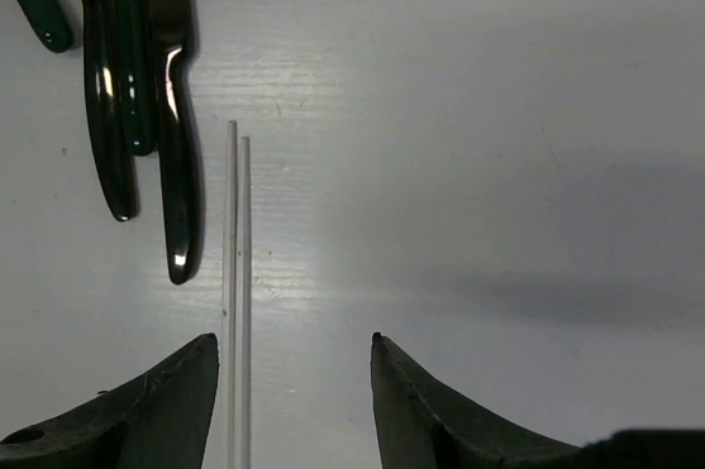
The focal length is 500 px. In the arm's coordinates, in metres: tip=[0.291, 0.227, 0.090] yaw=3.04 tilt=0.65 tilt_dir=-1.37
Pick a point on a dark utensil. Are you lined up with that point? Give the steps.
Dark utensil: at (168, 3)
Going straight down, the gripper lands at: (339, 282)
Error right in the image ≈ -0.071 m
Error up in the image ≈ 0.115 m
Image right, in the arm's axes = (cos(yaw), sin(yaw)) = (cos(3.04), sin(3.04)) = (-0.995, 0.101)
Image up, in the arm's axes = (-sin(yaw), cos(yaw)) = (-0.101, -0.995)
Move = error right × image right + error up × image up = -0.071 × (-0.995, 0.101) + 0.115 × (-0.101, -0.995) = (0.059, -0.122) m
New position = tip + move = (0.291, 0.227) + (0.059, -0.122) = (0.350, 0.105) m
Distance to move = √(0.059² + (-0.122)²) = 0.136 m
Lined up (within 0.02 m)? 0.136 ≥ 0.02, so no
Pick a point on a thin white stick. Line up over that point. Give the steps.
Thin white stick: at (230, 199)
Going straight down, the gripper lands at: (339, 282)
Error right in the image ≈ -0.049 m
Error up in the image ≈ 0.036 m
Image right, in the arm's axes = (cos(yaw), sin(yaw)) = (cos(3.04), sin(3.04)) = (-0.995, 0.101)
Image up, in the arm's axes = (-sin(yaw), cos(yaw)) = (-0.101, -0.995)
Move = error right × image right + error up × image up = -0.049 × (-0.995, 0.101) + 0.036 × (-0.101, -0.995) = (0.045, -0.041) m
New position = tip + move = (0.291, 0.227) + (0.045, -0.041) = (0.336, 0.186) m
Distance to move = √(0.045² + (-0.041)²) = 0.061 m
Lined up already (within 0.02 m)? 0.061 ≥ 0.02, so no
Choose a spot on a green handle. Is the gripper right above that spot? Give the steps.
Green handle: at (42, 10)
Going straight down, the gripper lands at: (339, 282)
Error right in the image ≈ -0.126 m
Error up in the image ≈ 0.115 m
Image right, in the arm's axes = (cos(yaw), sin(yaw)) = (cos(3.04), sin(3.04)) = (-0.995, 0.101)
Image up, in the arm's axes = (-sin(yaw), cos(yaw)) = (-0.101, -0.995)
Move = error right × image right + error up × image up = -0.126 × (-0.995, 0.101) + 0.115 × (-0.101, -0.995) = (0.114, -0.127) m
New position = tip + move = (0.291, 0.227) + (0.114, -0.127) = (0.405, 0.100) m
Distance to move = √(0.114² + (-0.127)²) = 0.171 m
Lined up (within 0.02 m)? 0.171 ≥ 0.02, so no
